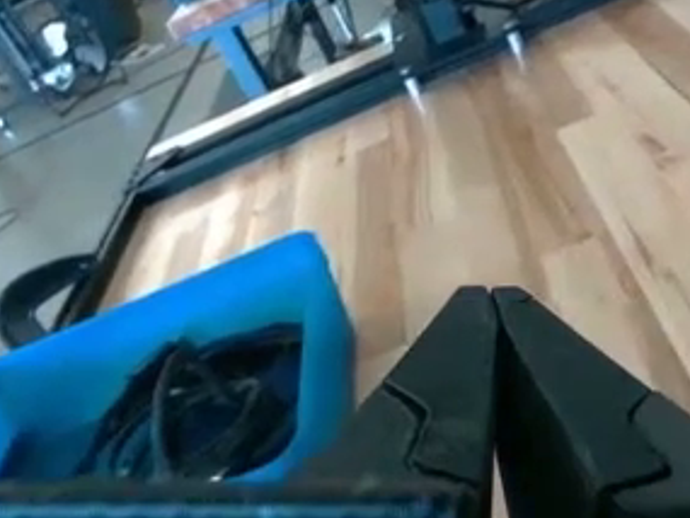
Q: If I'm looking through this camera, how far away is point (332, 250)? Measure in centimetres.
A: 59.2 cm.
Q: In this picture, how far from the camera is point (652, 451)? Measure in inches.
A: 2.5 in.
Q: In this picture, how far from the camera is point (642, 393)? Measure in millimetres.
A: 74 mm.
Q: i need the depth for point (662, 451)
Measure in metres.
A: 0.063 m.
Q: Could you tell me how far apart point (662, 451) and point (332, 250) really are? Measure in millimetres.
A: 531 mm.
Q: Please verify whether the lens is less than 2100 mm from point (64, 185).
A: No.
